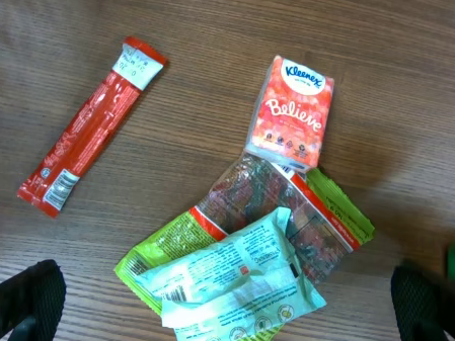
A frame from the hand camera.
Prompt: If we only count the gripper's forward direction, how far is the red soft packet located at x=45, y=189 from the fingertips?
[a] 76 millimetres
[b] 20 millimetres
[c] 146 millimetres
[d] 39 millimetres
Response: [c] 146 millimetres

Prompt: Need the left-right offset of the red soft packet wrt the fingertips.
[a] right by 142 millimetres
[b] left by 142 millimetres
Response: [b] left by 142 millimetres

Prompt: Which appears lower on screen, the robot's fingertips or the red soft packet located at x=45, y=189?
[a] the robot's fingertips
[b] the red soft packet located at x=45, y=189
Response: [a] the robot's fingertips

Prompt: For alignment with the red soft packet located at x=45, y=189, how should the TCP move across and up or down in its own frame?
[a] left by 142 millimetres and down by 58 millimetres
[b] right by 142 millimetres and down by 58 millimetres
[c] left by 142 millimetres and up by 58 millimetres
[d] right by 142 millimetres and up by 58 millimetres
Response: [a] left by 142 millimetres and down by 58 millimetres

